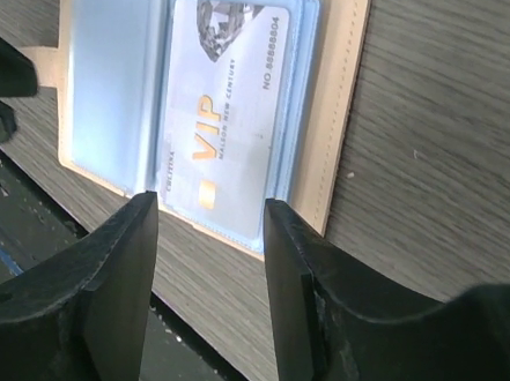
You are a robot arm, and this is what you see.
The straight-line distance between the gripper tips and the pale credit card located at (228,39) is 68 mm.
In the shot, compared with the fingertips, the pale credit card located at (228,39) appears higher.
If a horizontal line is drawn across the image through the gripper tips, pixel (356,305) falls below it.
